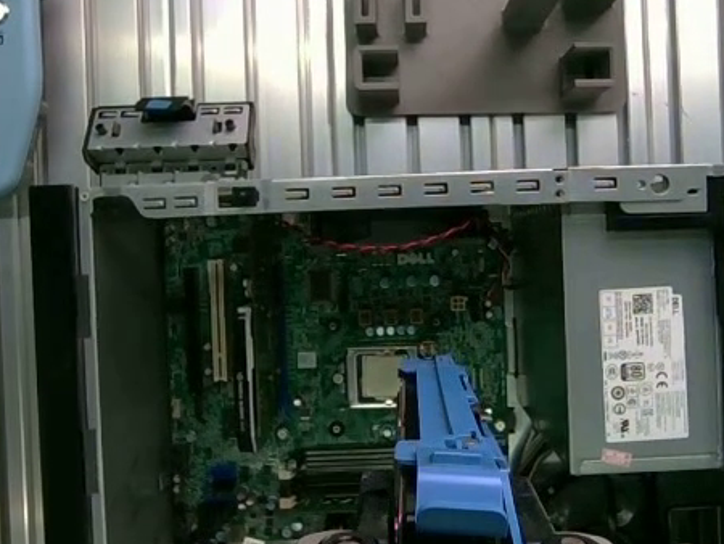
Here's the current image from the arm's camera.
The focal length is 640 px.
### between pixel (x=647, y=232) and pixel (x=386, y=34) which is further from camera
Pixel (x=386, y=34).

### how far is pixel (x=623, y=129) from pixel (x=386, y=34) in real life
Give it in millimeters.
191mm.

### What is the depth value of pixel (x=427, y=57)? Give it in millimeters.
459mm.

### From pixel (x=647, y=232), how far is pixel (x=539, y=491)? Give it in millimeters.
229mm.

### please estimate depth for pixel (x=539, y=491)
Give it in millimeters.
454mm.

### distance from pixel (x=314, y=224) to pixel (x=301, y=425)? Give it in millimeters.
145mm.

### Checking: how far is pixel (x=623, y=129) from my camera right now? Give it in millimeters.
464mm.

